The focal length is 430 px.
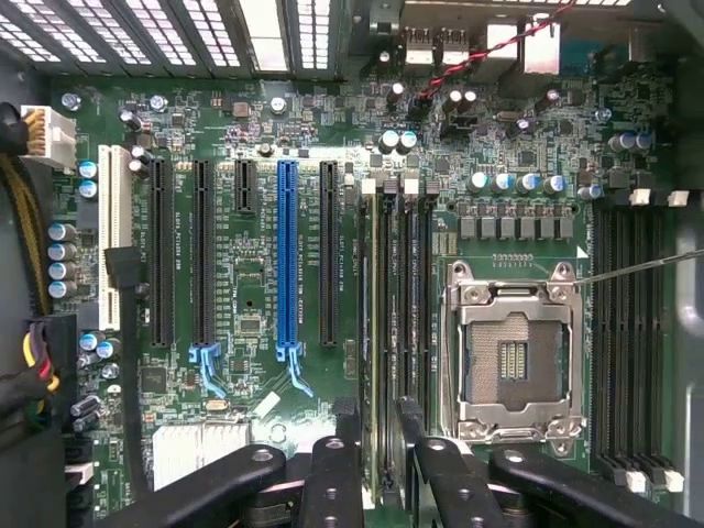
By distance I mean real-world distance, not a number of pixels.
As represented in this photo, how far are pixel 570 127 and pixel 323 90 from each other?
0.426 feet

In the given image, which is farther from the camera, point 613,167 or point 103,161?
point 613,167

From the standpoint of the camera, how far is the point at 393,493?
8.44 inches

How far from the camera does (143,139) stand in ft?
0.69

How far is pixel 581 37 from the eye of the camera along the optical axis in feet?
0.69

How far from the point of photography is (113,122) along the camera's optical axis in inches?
8.28

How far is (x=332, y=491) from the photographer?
0.278 feet

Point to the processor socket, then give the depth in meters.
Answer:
(512, 363), 0.223 meters

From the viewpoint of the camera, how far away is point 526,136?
225 mm

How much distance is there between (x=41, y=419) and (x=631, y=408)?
0.934 ft

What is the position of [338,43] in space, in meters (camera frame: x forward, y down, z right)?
(0.182, -0.096, -0.005)

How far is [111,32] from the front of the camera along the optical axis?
172 mm

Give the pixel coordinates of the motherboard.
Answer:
(253, 274)

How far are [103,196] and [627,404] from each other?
0.28m

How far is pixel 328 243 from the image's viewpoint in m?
0.21

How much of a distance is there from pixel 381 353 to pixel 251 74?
0.15 metres

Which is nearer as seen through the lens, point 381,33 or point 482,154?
point 381,33

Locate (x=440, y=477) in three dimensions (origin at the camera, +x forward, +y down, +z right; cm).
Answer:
(9.0, 4.4, 1.9)

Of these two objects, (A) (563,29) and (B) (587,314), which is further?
(B) (587,314)
